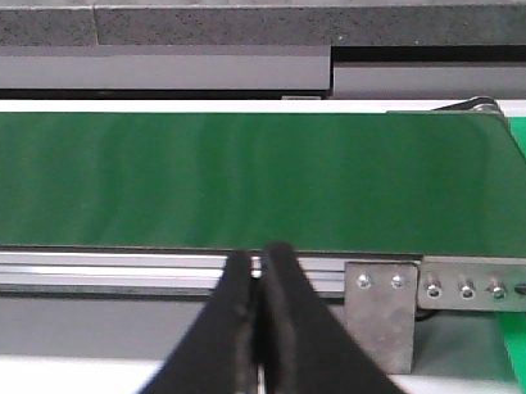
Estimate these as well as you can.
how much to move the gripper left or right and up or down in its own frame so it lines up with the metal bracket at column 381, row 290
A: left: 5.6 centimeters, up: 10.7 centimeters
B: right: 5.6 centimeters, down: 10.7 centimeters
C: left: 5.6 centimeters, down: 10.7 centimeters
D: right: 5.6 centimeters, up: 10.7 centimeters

B

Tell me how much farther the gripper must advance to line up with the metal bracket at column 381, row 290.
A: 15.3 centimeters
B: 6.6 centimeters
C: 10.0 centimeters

A

